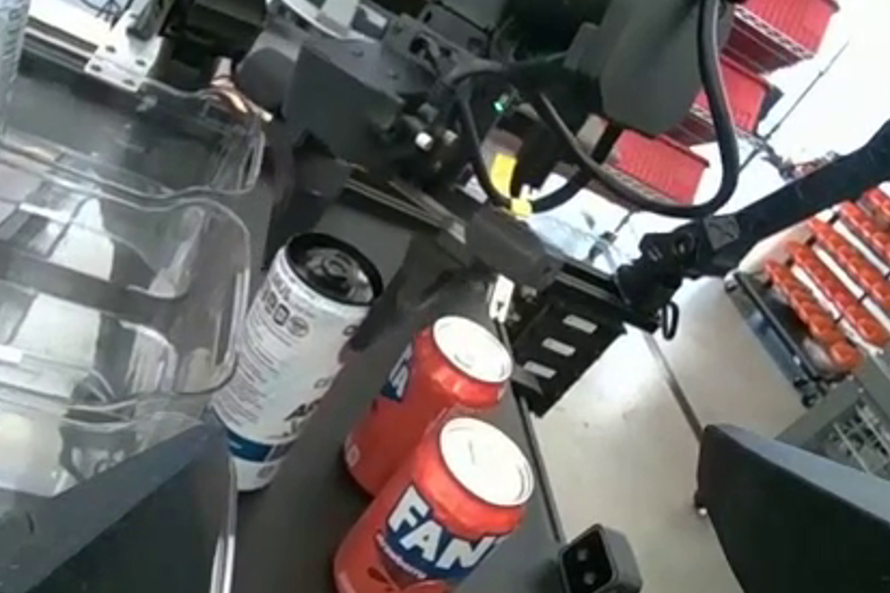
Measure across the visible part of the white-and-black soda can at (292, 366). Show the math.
Physical size: about 5.1 cm
Edges: (242, 340), (330, 386)
Apparent size = sqrt((330 - 242)^2 + (386 - 340)^2) = 99 px
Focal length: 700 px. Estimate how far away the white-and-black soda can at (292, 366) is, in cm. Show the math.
Distance from the camera = focal length * physical size / apparent size = 700 * 5.1 / 99 = 36.1 cm
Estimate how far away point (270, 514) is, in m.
0.415
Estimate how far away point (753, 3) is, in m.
3.096
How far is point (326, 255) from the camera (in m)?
0.355
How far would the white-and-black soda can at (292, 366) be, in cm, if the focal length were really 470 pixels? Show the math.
Distance from the camera = focal length * physical size / apparent size = 470 * 5.1 / 99 = 24.2 cm
